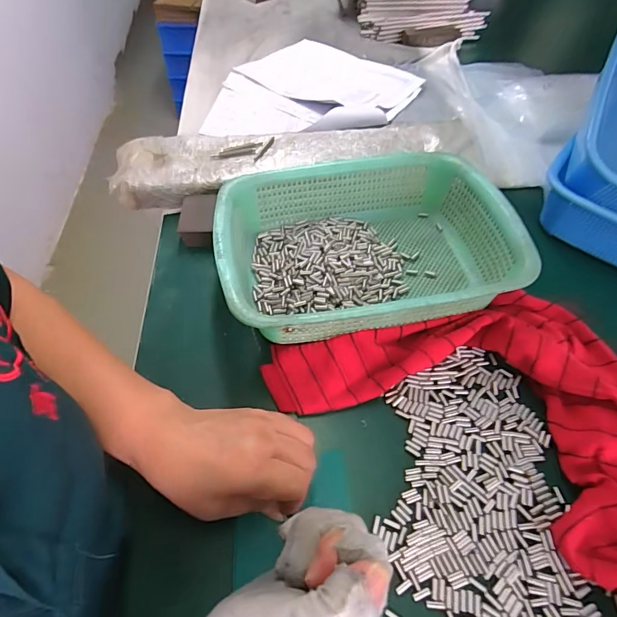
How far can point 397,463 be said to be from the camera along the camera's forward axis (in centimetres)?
35.3

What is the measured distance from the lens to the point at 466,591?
0.296 metres

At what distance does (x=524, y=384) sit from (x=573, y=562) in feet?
0.491

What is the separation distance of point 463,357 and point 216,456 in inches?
10.30

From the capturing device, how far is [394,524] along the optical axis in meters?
0.322

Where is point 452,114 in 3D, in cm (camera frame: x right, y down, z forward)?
(24.7, -33.4, 70.9)

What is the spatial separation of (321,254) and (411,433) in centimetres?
21.0

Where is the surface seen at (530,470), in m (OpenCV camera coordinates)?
(0.188, 0.137, 0.349)

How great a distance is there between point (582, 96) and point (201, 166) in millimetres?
630

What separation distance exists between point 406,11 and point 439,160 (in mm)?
638

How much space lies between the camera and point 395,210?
0.531m

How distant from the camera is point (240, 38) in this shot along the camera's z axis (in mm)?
850

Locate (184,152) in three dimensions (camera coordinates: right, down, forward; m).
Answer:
(-0.166, -0.209, 0.553)

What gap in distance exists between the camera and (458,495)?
1.099 feet

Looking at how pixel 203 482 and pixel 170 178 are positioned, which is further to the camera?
pixel 170 178

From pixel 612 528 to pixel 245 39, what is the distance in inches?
37.68

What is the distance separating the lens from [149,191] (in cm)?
50.8

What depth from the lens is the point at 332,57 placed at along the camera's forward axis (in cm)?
81.6

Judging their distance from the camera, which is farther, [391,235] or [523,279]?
[391,235]

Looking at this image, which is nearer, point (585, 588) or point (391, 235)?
point (585, 588)

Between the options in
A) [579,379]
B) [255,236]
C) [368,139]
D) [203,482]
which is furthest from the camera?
[368,139]

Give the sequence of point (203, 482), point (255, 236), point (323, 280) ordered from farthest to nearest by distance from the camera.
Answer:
point (255, 236) > point (323, 280) > point (203, 482)

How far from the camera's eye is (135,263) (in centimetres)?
170.1
